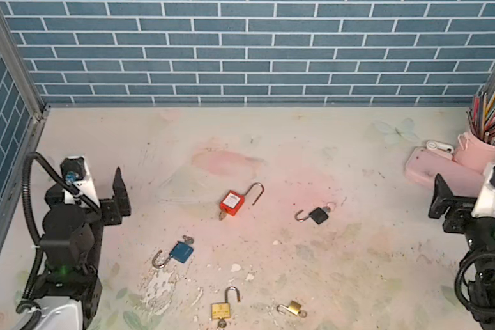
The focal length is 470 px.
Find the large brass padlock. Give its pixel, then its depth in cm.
(219, 311), 88.4 cm
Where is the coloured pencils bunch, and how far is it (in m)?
(490, 117), 1.059 m
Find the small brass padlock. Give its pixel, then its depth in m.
(295, 308), 0.892 m
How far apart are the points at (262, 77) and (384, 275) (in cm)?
55.9
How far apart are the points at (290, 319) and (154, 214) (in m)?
0.363
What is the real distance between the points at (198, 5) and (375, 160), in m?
0.545
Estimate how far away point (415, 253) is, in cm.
97.3
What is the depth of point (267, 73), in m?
1.200
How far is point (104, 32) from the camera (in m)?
1.090
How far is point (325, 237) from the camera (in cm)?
99.8
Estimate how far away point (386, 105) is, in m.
1.271
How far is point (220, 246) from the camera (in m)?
0.981
